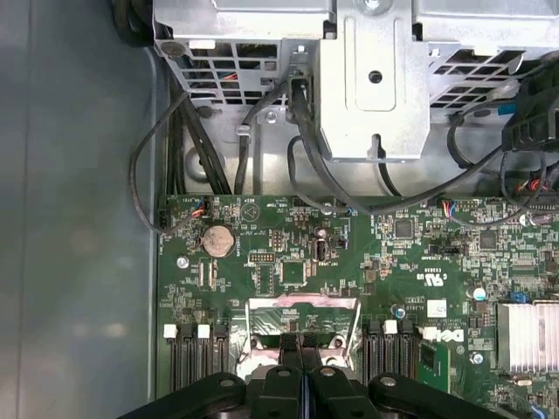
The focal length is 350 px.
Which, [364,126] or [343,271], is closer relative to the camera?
[364,126]

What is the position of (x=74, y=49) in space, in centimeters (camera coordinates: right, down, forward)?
(-7.9, -6.4, 13.3)

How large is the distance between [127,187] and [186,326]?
0.294 feet

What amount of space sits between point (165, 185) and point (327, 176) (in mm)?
122

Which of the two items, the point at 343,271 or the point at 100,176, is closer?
the point at 100,176

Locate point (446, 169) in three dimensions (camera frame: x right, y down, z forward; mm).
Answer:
(122, -31, 248)

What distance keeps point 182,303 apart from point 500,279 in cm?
21.3

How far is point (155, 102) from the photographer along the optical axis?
0.728 feet

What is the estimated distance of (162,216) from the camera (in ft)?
0.72

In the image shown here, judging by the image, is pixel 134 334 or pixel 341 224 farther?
pixel 341 224

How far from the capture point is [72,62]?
0.13 meters

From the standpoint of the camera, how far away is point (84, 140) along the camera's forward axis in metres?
0.14

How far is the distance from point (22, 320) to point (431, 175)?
0.24 meters

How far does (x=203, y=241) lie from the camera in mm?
222

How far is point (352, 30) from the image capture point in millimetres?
151

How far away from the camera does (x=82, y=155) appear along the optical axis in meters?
0.14

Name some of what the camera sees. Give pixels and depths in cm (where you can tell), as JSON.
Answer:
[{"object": "cpu cover", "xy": [303, 305]}, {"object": "motherboard", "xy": [393, 262], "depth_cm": 23.1}]

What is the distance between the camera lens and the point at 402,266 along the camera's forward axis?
23.1 cm
